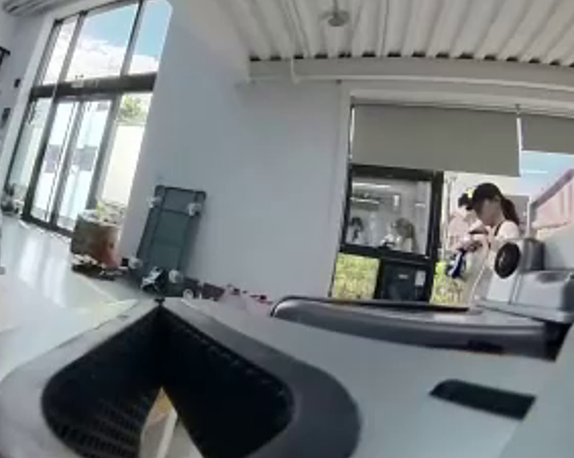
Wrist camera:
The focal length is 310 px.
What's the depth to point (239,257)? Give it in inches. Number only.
125.5
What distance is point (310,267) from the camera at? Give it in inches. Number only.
123.0
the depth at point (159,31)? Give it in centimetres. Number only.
388.4
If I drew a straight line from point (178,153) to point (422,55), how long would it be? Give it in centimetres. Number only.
281.9
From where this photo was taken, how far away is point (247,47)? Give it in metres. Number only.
2.902
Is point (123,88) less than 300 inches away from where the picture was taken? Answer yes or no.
Yes
